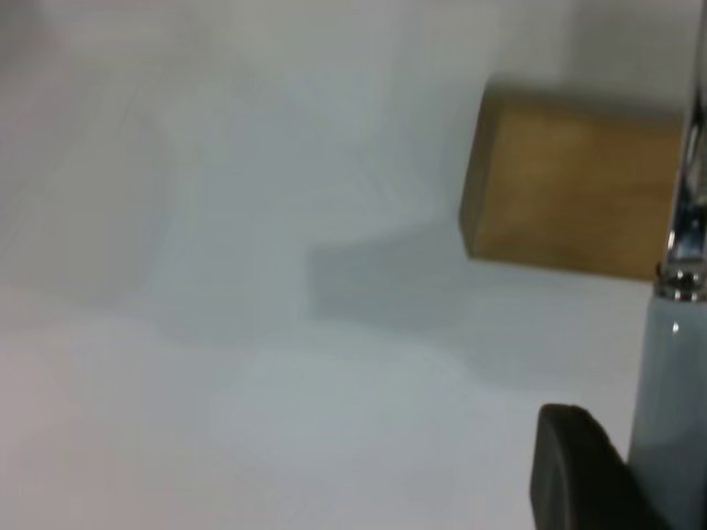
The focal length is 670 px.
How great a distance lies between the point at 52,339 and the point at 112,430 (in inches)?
1.40

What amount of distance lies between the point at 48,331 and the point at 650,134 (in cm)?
17.4

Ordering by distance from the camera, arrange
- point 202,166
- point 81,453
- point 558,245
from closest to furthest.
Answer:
point 558,245 → point 202,166 → point 81,453

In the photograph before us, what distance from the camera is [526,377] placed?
0.199 metres

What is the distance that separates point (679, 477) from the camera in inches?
3.89

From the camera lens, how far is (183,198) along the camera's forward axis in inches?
7.31

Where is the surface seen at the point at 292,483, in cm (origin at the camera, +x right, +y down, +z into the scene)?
(-1.8, 7.0, 22.1)

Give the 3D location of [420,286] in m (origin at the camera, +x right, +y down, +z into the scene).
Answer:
(0.021, 0.004, 0.191)

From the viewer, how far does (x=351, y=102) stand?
0.171m

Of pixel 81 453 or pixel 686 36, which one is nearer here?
pixel 686 36

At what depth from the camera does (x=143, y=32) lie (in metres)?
0.168

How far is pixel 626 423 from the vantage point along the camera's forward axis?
20.1cm

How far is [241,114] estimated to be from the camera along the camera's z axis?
0.175 m

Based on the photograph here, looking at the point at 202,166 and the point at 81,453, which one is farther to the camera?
the point at 81,453

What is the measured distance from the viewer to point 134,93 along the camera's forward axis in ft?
0.577

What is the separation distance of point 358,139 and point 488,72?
0.036m

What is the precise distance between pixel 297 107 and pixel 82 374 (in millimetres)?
110

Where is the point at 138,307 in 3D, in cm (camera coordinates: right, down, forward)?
(-6.2, 1.1, 20.1)

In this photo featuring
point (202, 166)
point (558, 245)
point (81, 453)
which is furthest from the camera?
point (81, 453)

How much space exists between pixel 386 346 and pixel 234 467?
2.67 inches

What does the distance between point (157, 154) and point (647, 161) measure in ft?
0.395

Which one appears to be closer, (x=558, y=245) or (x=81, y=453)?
(x=558, y=245)

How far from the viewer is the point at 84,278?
19.9 centimetres
